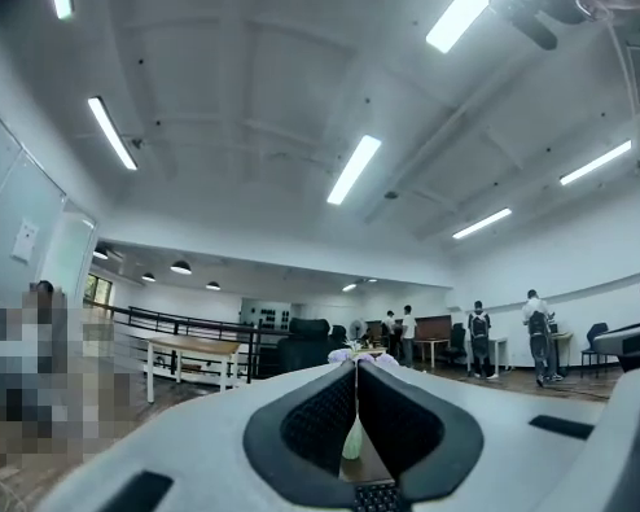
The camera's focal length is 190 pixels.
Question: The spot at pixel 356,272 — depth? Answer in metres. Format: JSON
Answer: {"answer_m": 3.54}

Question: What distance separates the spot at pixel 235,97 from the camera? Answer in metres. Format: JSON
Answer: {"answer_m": 2.02}

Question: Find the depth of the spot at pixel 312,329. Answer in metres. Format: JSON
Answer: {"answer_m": 1.56}

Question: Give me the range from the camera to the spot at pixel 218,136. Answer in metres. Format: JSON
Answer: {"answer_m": 2.55}

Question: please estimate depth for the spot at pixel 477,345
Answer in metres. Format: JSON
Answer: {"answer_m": 2.62}

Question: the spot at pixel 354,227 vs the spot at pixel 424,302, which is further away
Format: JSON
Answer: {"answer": "spot at pixel 424,302"}

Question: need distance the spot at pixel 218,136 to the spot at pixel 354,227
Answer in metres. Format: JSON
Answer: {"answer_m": 2.81}

